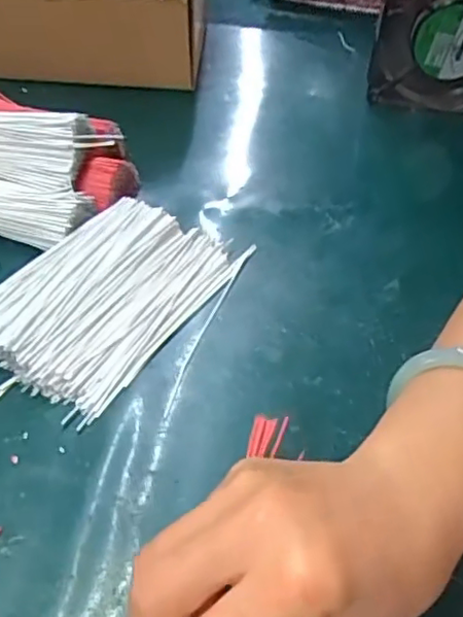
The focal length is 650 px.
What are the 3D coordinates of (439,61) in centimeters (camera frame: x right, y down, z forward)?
(17.1, -20.2, 54.4)

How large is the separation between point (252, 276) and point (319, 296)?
4.5cm

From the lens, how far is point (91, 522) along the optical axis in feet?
0.97

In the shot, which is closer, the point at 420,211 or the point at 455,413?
the point at 455,413

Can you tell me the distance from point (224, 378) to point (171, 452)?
0.06 m

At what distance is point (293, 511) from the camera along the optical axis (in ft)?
0.69

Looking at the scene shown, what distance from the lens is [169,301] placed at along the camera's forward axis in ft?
1.29

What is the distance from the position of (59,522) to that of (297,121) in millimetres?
407

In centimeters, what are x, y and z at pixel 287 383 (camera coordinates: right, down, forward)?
(3.1, 4.2, 36.0)

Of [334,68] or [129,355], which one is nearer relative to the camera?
[129,355]

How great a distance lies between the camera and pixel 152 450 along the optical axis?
12.76 inches

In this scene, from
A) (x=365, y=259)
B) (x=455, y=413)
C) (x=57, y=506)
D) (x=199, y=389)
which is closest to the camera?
(x=455, y=413)

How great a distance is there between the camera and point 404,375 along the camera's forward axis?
0.30 m

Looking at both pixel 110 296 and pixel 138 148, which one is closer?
pixel 110 296

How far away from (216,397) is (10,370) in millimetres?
116

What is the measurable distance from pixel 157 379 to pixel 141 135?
31.4 centimetres

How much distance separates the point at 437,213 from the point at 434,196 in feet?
0.08

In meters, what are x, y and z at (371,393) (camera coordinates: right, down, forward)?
(0.077, 0.047, 0.353)

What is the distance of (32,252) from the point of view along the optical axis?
43.9 cm

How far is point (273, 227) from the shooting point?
45.4cm

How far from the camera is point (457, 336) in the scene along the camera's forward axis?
317 mm

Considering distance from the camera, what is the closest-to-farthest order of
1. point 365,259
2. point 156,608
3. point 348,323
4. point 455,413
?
1. point 156,608
2. point 455,413
3. point 348,323
4. point 365,259

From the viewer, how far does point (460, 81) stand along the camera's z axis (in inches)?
22.24
